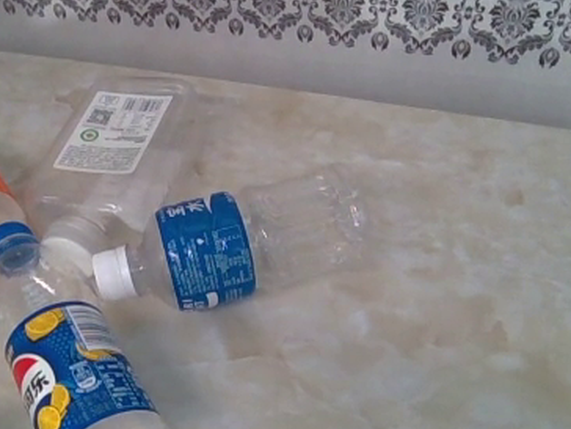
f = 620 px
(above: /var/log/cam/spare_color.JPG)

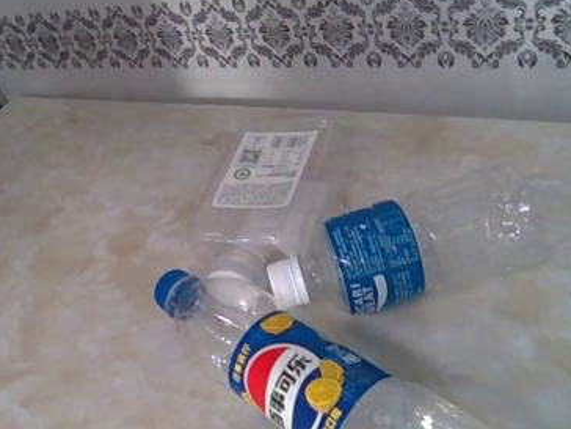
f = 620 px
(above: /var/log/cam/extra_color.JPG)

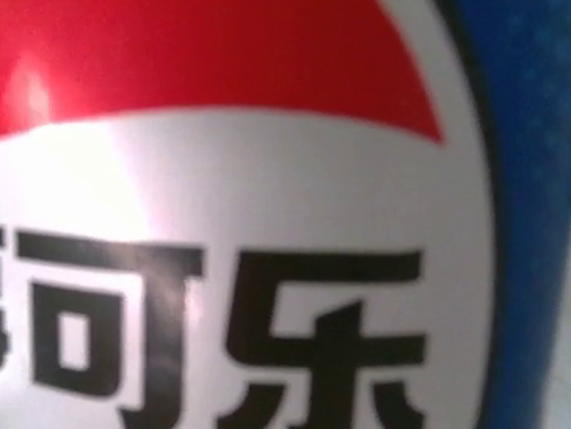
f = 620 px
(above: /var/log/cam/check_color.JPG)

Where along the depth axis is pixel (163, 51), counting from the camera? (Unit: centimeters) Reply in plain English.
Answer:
The camera is 4.3 centimeters from pixel (163, 51).
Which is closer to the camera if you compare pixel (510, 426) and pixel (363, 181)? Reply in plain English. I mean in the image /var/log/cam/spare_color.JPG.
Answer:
I'd say pixel (510, 426).
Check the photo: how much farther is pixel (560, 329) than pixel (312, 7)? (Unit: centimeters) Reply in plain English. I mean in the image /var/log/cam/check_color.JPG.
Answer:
About 21.6 centimeters.
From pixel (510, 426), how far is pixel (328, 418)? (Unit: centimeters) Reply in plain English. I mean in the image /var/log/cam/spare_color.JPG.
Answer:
I'd say 9.0 centimeters.
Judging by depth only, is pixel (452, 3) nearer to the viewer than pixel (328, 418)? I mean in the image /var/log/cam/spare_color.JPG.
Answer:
No.
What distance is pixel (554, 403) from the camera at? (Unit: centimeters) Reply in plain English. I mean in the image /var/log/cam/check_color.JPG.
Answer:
About 24.7 centimeters.
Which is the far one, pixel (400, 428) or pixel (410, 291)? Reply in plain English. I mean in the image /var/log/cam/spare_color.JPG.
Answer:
Pixel (410, 291), I'd say.
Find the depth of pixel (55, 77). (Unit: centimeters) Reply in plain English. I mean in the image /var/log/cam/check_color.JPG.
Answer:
Its depth is about 4.3 centimeters.
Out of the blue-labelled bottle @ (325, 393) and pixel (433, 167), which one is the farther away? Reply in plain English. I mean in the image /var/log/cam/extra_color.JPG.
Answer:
Pixel (433, 167).
